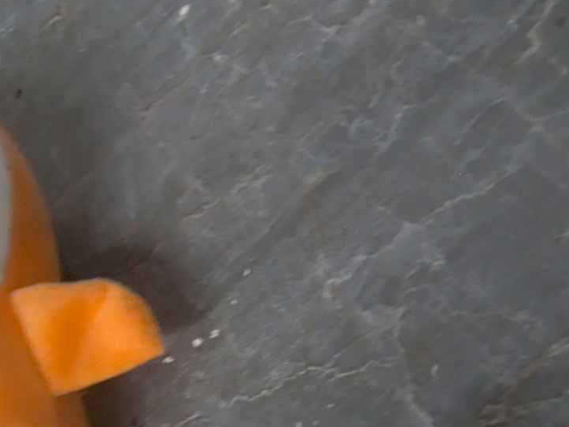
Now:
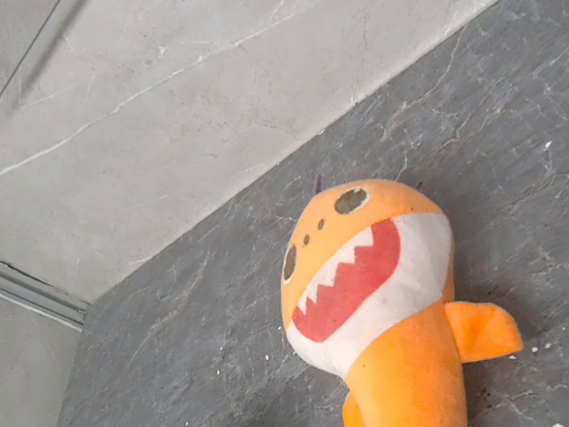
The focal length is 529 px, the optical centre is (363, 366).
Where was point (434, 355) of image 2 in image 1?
out of view
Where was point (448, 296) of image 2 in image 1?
[23, 277]
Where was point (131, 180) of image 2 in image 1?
out of view
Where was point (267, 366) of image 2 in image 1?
out of view
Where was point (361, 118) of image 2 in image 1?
out of view
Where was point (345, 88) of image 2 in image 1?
out of view
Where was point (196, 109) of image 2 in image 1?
out of view
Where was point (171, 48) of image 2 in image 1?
out of view
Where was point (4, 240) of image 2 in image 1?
out of view
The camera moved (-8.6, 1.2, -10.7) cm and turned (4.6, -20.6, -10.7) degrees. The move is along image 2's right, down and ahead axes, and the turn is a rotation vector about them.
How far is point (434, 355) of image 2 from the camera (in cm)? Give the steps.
Same point in image 1: out of view, so can't triangulate
Estimated depth ≈ 27.7 cm
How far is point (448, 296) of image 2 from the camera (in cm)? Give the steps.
Same point in image 1: (23, 277)
Lens distortion: small, but non-square pixels can throw off triangulation
Estimated depth ≈ 30.5 cm
